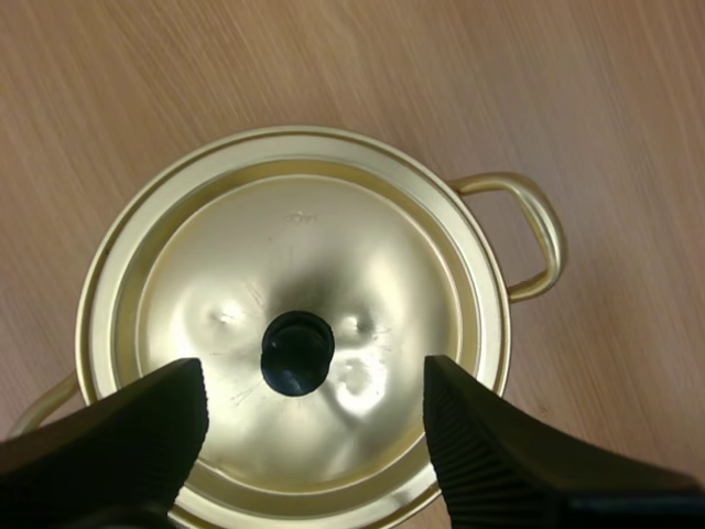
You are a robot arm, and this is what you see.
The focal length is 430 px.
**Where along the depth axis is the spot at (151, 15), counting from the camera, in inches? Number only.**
8.9

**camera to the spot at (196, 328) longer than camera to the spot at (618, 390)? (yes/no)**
No.

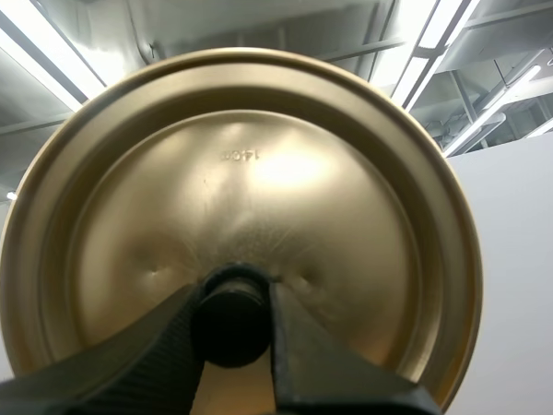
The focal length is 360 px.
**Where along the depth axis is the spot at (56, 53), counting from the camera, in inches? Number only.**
60.7

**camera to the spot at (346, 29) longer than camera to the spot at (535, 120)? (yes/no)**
No.

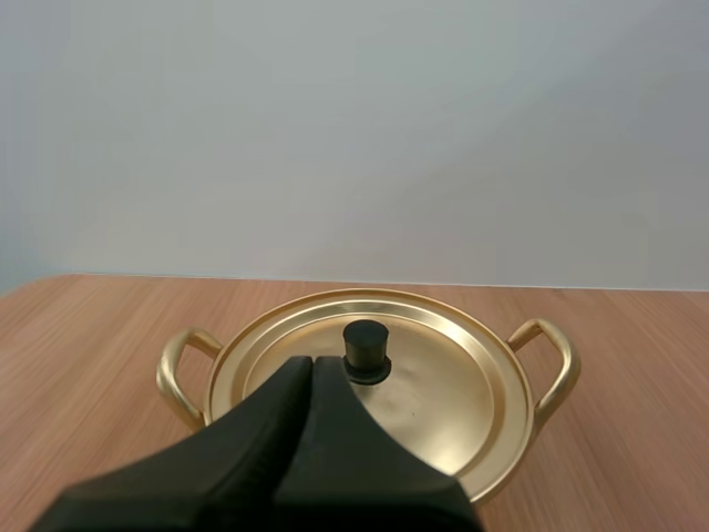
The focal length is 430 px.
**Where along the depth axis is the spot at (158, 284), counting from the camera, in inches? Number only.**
17.4

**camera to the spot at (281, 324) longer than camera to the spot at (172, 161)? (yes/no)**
No.

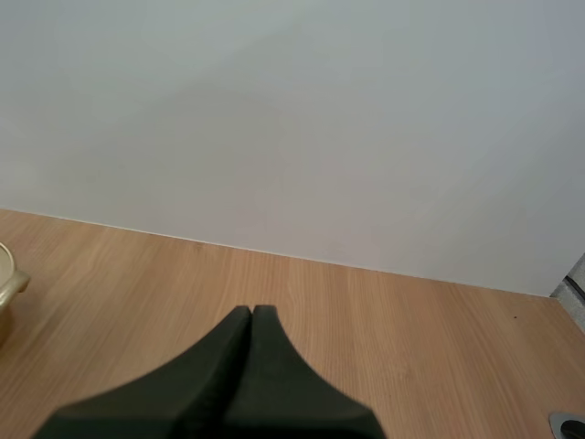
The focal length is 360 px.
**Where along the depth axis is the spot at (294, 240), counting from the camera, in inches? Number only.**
19.7

